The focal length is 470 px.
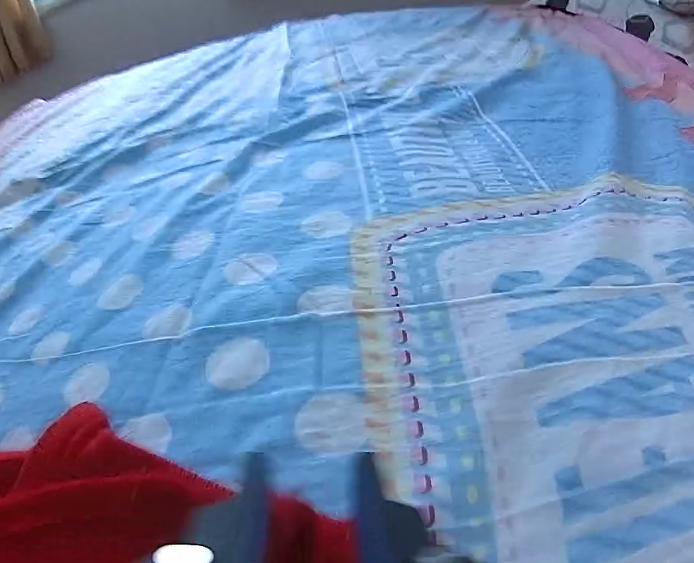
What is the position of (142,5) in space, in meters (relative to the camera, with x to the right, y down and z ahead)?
(-0.771, -1.138, 1.519)

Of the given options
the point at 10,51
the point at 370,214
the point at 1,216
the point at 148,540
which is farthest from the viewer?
the point at 10,51

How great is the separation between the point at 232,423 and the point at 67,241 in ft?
0.85

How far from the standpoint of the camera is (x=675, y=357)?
0.587 feet

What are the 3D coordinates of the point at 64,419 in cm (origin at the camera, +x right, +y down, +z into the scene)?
(-12.6, 5.9, 17.6)

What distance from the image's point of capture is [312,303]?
234mm

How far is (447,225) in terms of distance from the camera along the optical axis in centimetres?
27.1

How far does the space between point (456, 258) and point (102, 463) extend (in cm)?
19.8

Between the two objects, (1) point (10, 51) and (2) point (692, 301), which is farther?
(1) point (10, 51)

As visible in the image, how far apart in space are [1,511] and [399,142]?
1.181 ft

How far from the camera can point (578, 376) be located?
7.14 inches

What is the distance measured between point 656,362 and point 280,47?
78.9 cm

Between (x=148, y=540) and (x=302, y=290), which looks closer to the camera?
(x=148, y=540)

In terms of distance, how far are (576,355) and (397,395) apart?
83 mm

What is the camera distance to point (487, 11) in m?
0.87

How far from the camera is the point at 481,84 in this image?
46.3 cm

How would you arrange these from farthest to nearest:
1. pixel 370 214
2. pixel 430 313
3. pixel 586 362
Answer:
pixel 370 214
pixel 430 313
pixel 586 362

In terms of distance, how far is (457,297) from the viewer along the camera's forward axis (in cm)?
22.4

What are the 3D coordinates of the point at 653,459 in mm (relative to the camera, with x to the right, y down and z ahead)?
(123, 64, 146)

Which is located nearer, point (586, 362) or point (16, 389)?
point (586, 362)

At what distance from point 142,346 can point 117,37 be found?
6.211ft

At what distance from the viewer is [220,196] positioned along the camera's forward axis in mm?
335

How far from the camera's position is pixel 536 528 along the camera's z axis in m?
0.14
